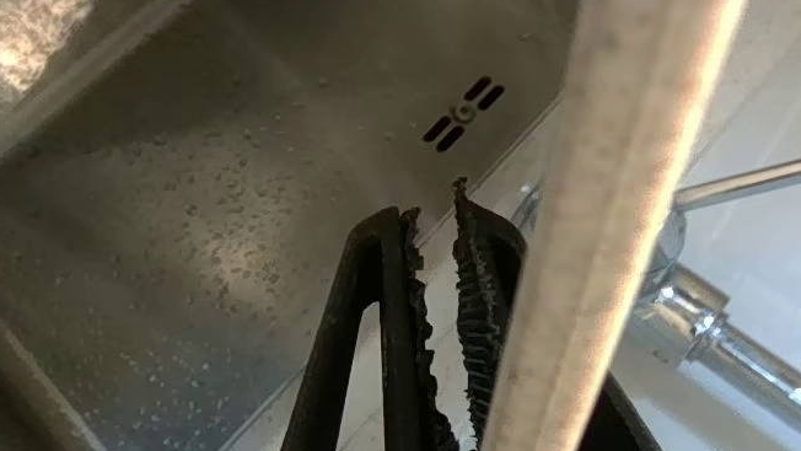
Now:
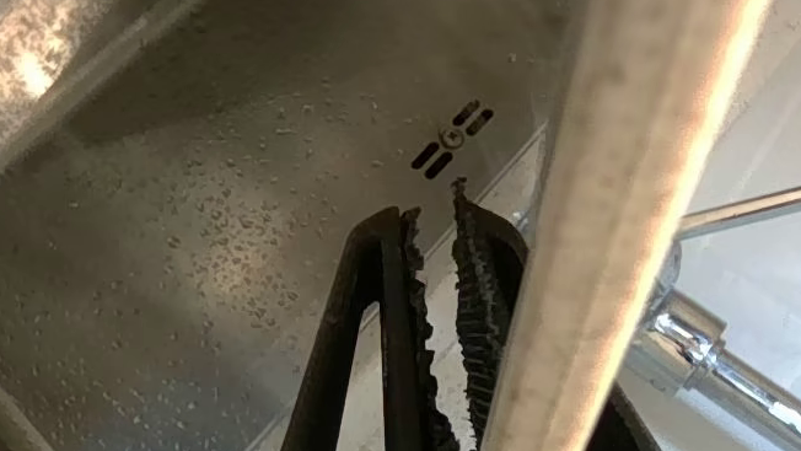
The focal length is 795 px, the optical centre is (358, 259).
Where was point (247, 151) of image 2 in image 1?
[263, 123]
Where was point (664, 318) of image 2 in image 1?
[667, 291]
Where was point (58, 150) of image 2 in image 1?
[79, 121]
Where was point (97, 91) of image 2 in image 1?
[119, 62]
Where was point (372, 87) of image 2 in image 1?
[386, 63]
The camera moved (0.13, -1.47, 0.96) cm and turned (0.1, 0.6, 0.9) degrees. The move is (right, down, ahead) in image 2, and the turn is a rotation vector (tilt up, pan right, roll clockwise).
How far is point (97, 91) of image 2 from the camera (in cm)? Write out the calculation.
Match in image 1: (119, 62)
Lens distortion: small
With the camera's turn undone = (119, 62) rotated by (-0.1, -0.6, -0.9) degrees = (107, 67)
Parallax in y = 67 - 91 = -24 px
Pixels from centre = 67 - 259 = -192 px
Depth = (focal length * move down - pixels from centre * move ahead) / parallax = (795 * (-1.47) - (-192) * 0.96) / (-24) = (-1168.65 - (-184.32)) / (-24) = -984.33 / (-24) = 41.0 cm
